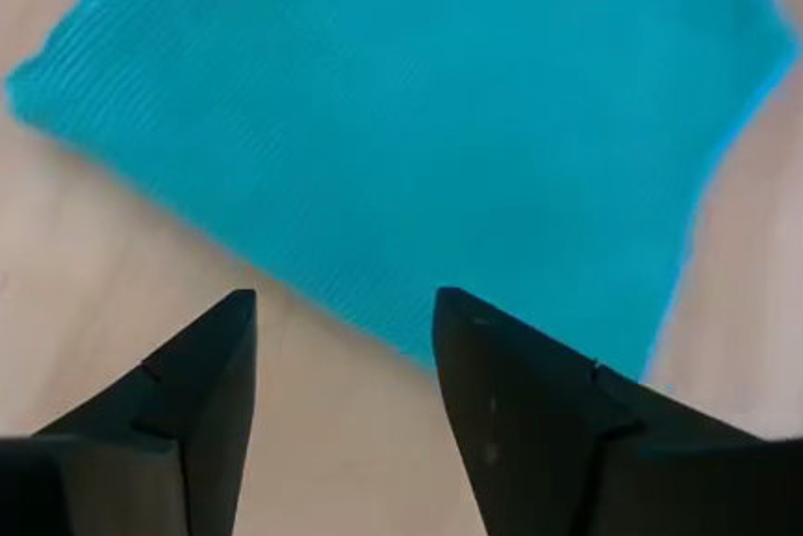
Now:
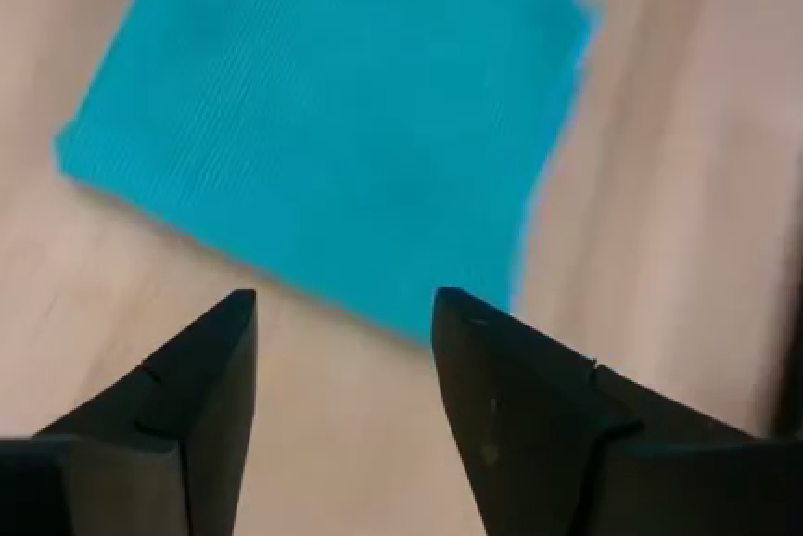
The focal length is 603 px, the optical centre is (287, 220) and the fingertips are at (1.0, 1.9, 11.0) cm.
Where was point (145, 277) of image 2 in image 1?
[118, 260]
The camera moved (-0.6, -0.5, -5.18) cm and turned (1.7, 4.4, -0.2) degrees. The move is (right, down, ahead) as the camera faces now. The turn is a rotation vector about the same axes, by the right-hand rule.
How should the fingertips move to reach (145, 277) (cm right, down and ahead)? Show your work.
Same point in image 1: (118, 260)
Lens distortion: small
With the camera's turn undone = (118, 260) rotated by (-1.7, -4.4, 0.2) degrees = (66, 279)
Parallax in x = 66 - 145 = -79 px
Pixels from centre = 66 - 287 = -221 px
Depth = (focal length · move right - pixels from centre · move ahead) / parallax = (603 · (-0.6) - (-221) · (-5.18)) / (-79) = (-361.8 - 1144.78) / (-79) = -1506.58 / (-79) = 19.1 cm
Right of the camera = (x - centre x) · depth / focal length = (145 - 287) · 19.1 / 603 = -4.5 cm
Down from the camera = (y - centre y) · depth / focal length = (277 - 220) · 19.1 / 603 = 1.8 cm
From the fingertips = (right, down, depth) - fingertips = (-4.5, 1.8, 19.1) - (1.0, 1.9, 11.0) = (-5.5, -0.1, 8.1) cm
Would the fingertips close on that exact spot? no
